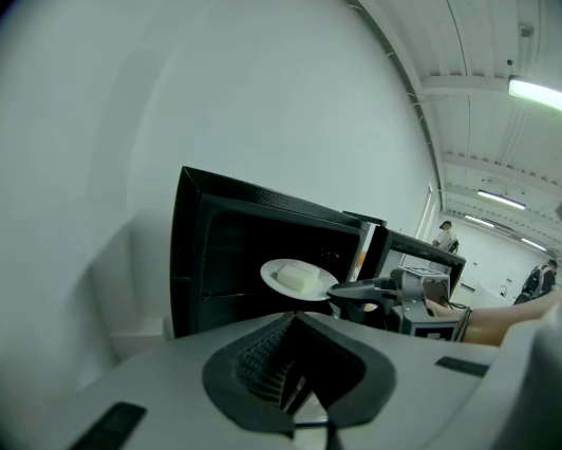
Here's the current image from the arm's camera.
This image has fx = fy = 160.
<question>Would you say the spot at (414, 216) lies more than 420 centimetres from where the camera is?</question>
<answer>No.</answer>
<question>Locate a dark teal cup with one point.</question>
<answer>There isn't a dark teal cup in this view.</answer>
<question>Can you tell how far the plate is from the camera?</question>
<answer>23.8 centimetres.</answer>
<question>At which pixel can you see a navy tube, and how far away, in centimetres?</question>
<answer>I don't see the navy tube anywhere in the frame.</answer>
